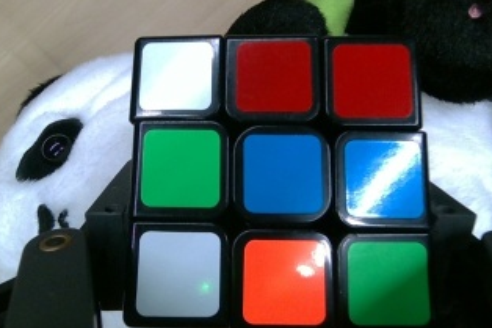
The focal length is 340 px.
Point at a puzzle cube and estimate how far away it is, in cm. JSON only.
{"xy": [278, 182], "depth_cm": 6.8}
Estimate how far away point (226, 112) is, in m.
0.07
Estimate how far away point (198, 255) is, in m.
0.07
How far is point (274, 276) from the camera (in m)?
0.07
